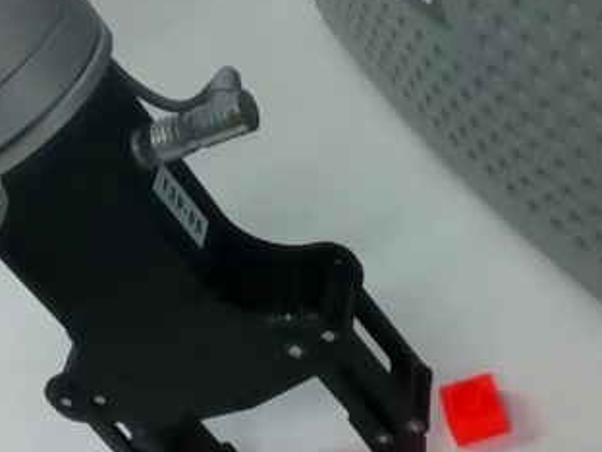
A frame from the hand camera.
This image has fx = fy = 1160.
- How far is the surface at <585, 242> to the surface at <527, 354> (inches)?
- 1.8 inches
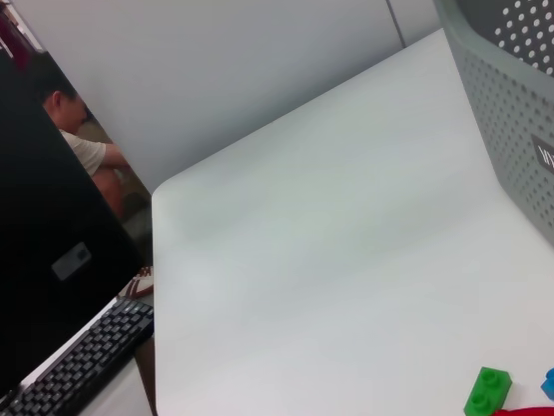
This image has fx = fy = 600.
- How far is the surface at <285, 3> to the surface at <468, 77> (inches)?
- 15.3 inches
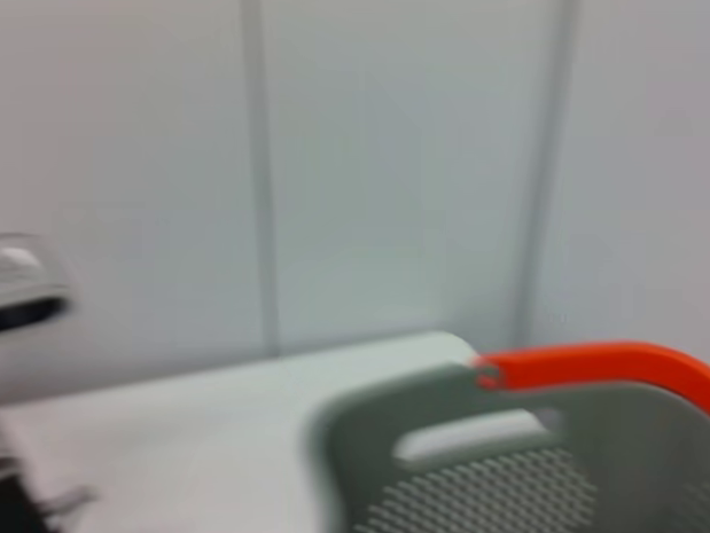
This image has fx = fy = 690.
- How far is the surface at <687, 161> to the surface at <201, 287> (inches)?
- 17.9 inches
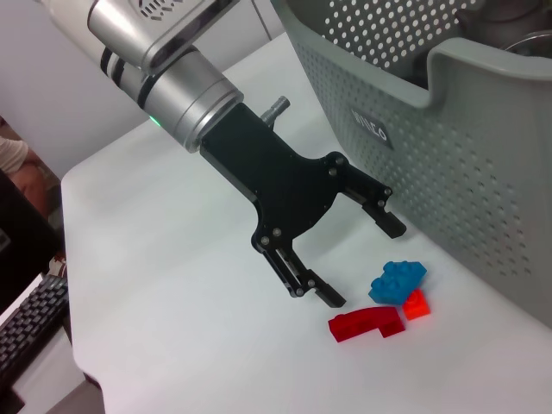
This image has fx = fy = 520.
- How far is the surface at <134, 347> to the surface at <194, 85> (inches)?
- 9.6 inches
